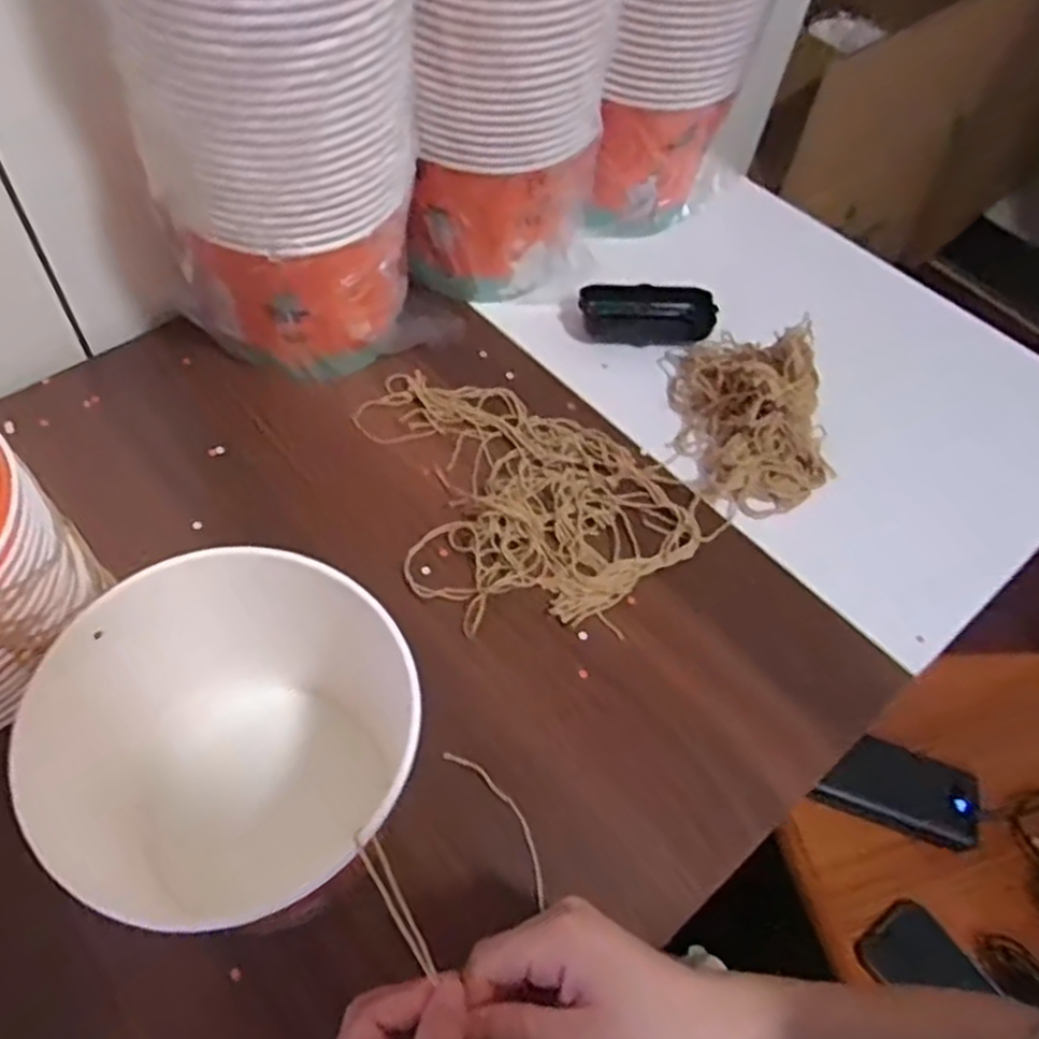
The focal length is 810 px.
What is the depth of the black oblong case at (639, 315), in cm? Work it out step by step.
Edge pixels: (580, 313), (717, 313)
Physical size ~ 11.6 cm
Size in the image = 717 - 580 = 137 px
Distance = focal length * physical size / size in the image = 810 * 11.6 / 137 = 68.6 cm
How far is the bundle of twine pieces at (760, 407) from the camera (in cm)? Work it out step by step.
Edge pixels: (728, 333), (753, 517)
Physical size ~ 13.7 cm
Size in the image = sqrt((753 - 728)**2 + (517 - 333)**2) = 186 px
Distance = focal length * physical size / size in the image = 810 * 13.7 / 186 = 59.7 cm
